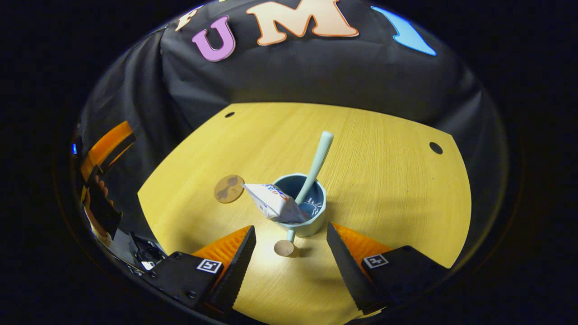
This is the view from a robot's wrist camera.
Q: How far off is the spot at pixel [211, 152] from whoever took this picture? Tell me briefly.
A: Approximately 43.1cm.
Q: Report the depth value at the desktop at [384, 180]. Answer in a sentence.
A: The desktop at [384, 180] sits about 24.6cm away.
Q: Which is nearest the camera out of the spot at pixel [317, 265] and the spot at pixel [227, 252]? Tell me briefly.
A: Should be the spot at pixel [227, 252].
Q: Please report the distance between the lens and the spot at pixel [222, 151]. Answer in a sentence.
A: The spot at pixel [222, 151] sits about 42.2cm away.
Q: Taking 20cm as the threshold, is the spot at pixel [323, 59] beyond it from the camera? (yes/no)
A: yes
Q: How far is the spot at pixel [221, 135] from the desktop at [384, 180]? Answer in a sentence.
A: I'd say 53.9cm.
